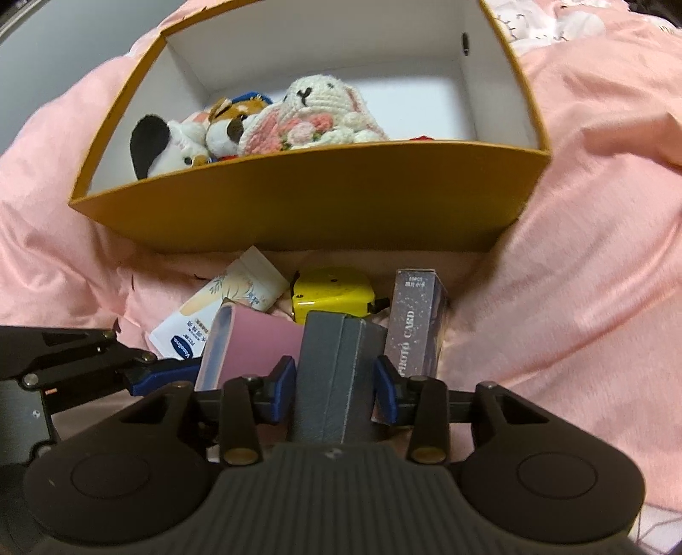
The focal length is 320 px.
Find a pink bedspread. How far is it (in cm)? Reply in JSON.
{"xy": [596, 256], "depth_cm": 11.9}
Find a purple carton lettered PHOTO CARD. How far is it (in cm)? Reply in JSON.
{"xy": [415, 319], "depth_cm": 16.2}
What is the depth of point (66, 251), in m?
0.192
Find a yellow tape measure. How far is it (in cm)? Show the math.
Pixel: (332, 290)
Edge pixels: (291, 298), (373, 289)
Span in the image = sqrt((373 - 291)^2 + (298 - 289)^2) = 82 px
Physical span: about 5.6 cm
Distance = focal length * physical span / span in the image = 320 * 5.6 / 82 = 21.9 cm
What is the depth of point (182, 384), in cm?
8.9
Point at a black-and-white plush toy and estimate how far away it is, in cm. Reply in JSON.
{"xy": [158, 149], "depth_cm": 19.8}
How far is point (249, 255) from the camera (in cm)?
22.8
